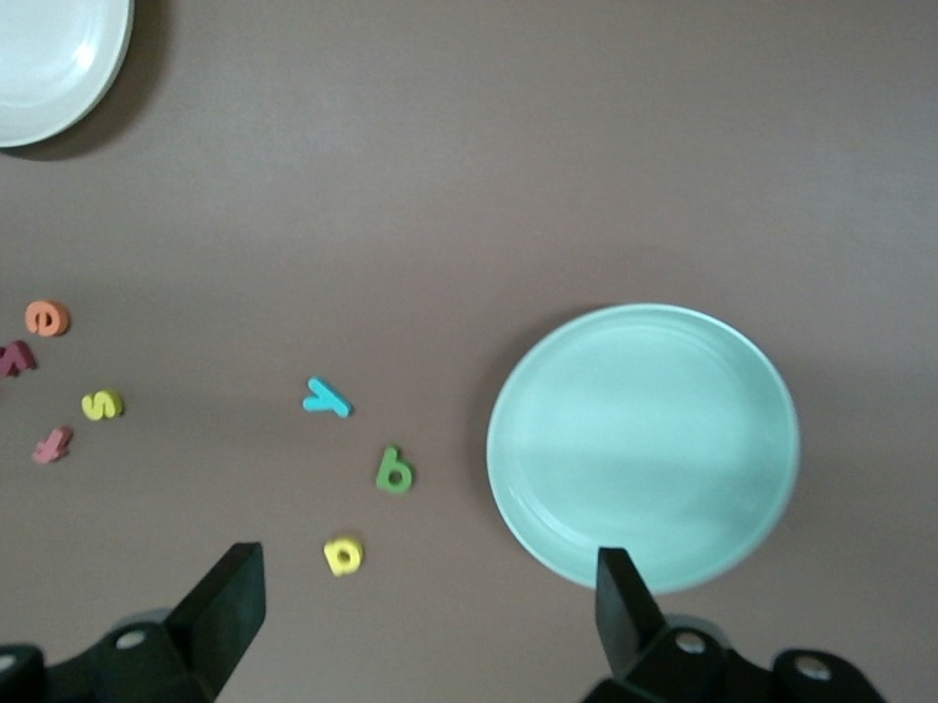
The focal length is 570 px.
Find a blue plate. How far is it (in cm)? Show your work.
Position in the image: (642, 428)
Endpoints: (488, 448), (798, 448)
Span in pixels = 798 - 488 = 310 px
Real span ≈ 19.8 cm
Distance = focal length × real span / span in pixels = 570 × 19.8 / 310 = 36.4 cm
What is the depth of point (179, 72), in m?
0.368
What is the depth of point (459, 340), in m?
0.389
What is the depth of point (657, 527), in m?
0.399
